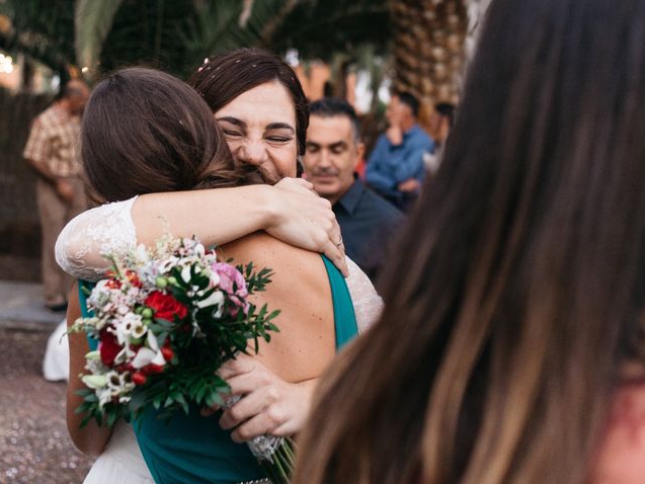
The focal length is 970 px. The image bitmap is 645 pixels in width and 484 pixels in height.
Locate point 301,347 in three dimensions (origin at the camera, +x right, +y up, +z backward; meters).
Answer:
(-0.04, -0.21, -1.90)

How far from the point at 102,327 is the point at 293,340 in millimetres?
376

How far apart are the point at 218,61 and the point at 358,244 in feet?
6.60

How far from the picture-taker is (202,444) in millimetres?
1911

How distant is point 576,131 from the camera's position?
0.94m

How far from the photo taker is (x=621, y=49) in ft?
3.09

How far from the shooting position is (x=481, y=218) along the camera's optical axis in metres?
0.98

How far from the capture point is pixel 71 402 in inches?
83.4

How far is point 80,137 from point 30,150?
24.9 ft

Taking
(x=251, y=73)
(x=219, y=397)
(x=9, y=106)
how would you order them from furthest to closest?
(x=9, y=106), (x=251, y=73), (x=219, y=397)

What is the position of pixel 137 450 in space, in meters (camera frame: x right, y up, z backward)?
(-0.42, -0.47, -2.20)

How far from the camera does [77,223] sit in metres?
1.99

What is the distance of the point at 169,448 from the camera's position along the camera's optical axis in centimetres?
192

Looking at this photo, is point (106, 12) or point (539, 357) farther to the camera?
point (106, 12)

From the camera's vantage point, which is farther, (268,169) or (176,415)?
(268,169)

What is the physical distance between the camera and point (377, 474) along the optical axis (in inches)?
39.6

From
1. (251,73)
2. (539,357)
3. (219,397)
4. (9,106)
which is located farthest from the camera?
(9,106)

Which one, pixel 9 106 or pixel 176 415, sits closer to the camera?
pixel 176 415

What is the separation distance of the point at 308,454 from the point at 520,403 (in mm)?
257

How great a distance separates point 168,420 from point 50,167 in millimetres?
7985

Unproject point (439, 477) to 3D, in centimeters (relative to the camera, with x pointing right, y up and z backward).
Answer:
(12, -23, -96)

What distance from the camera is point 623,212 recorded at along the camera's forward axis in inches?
36.1

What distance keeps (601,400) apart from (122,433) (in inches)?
60.4
